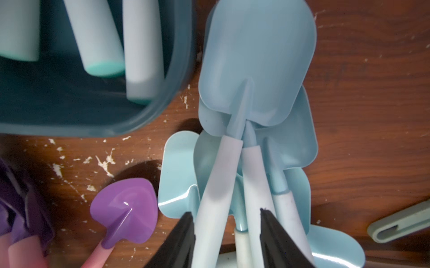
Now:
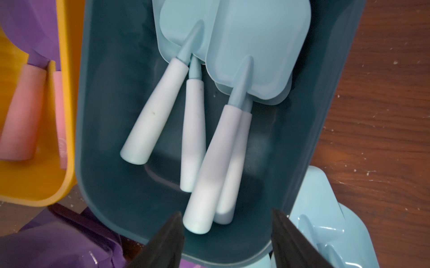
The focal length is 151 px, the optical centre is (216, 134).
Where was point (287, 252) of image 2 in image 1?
on the gripper
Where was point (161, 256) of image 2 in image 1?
on the gripper
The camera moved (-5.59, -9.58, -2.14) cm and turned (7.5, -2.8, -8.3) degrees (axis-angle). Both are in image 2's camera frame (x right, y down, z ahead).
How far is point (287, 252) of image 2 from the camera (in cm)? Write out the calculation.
Same point in image 1: it moves with the camera, so can't triangulate
Depth by eye: about 7.1 cm
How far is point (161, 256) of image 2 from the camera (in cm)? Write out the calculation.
Same point in image 1: it moves with the camera, so can't triangulate
Depth by eye: about 6.4 cm
